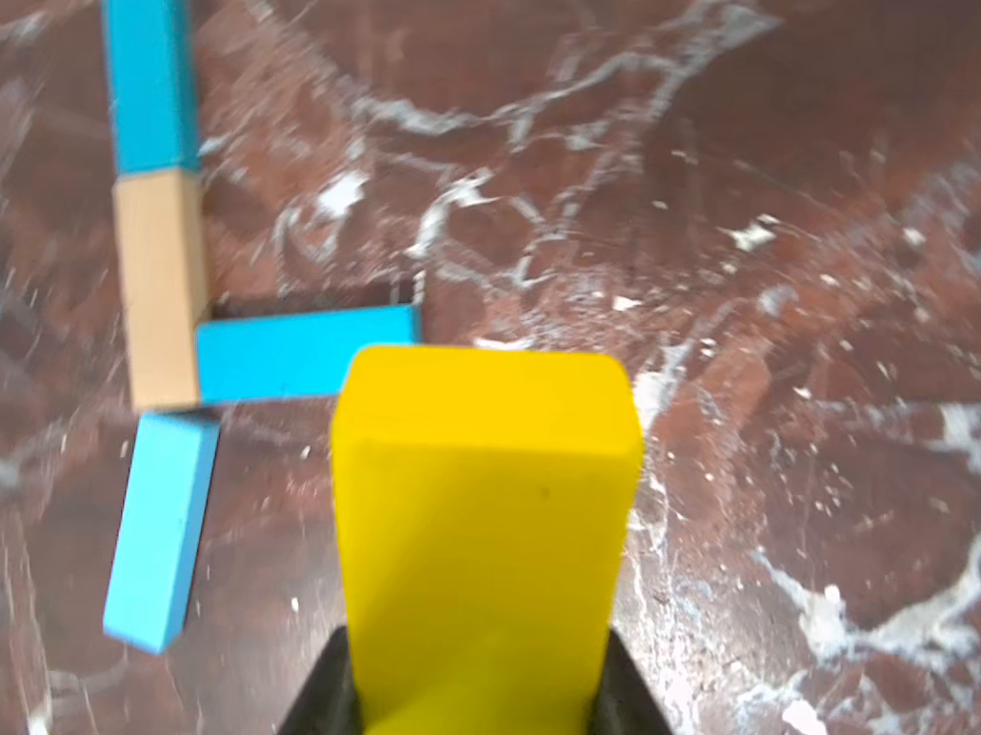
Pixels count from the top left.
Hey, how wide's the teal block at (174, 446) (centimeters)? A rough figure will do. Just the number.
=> 3
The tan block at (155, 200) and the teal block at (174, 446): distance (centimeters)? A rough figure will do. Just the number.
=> 9
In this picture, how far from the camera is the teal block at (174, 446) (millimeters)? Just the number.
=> 259
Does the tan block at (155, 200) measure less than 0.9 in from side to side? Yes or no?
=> No.
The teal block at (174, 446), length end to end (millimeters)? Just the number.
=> 91
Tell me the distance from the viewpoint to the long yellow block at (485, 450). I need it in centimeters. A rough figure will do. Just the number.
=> 6
